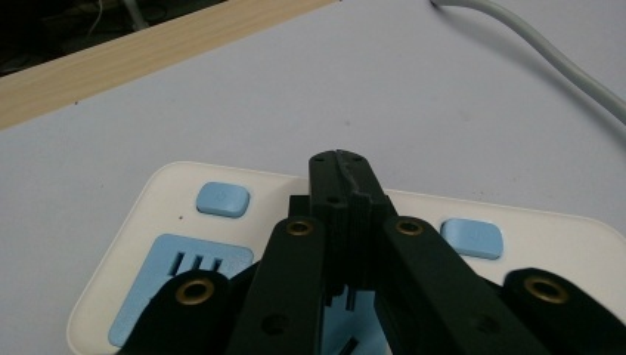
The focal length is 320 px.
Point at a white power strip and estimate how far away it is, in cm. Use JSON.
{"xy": [570, 246], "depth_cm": 10.1}
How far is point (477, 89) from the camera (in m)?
0.188
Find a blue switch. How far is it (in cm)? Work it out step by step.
Pixel: (473, 235)
Edges: (469, 254), (475, 220)
Size in pixels = √((475 - 469)² + (254 - 220)²) = 35 px
Real size ≈ 1.1 cm
Distance = focal length × real size / size in pixels = 320 × 1.1 / 35 = 10.1 cm
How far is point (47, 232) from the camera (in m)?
0.143
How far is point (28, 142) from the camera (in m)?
0.176
